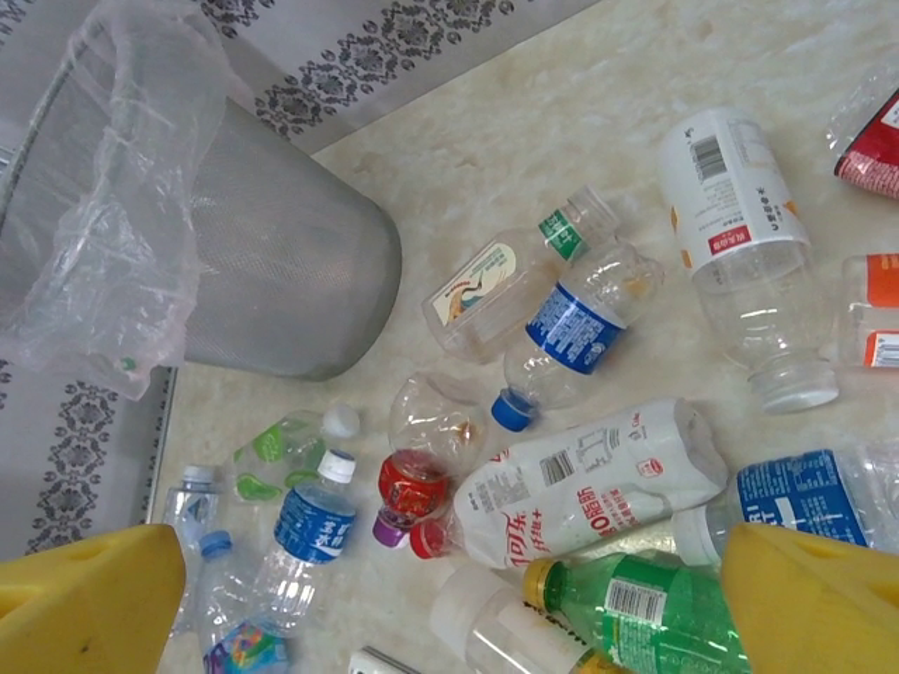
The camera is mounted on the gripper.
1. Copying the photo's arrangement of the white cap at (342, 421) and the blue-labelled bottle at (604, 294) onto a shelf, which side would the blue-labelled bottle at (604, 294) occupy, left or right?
right
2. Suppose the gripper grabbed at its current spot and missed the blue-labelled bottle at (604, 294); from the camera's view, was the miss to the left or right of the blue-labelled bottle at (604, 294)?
left
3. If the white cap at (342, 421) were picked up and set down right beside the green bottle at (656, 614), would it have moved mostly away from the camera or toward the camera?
toward the camera
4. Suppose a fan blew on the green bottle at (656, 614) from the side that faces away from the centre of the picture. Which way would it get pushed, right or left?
left
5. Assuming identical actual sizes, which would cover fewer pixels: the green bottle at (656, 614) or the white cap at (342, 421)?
the white cap
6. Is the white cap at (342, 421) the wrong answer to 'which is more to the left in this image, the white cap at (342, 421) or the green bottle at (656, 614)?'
no
